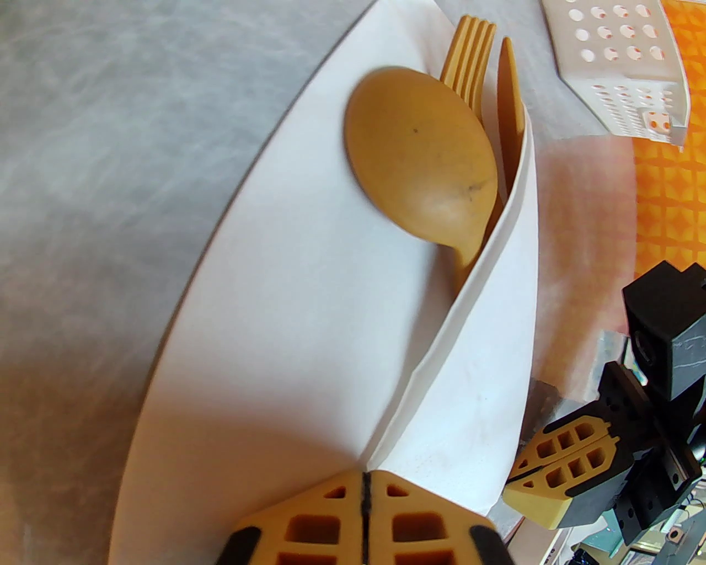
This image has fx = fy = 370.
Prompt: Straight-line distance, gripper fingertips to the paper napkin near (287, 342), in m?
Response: 0.042 m

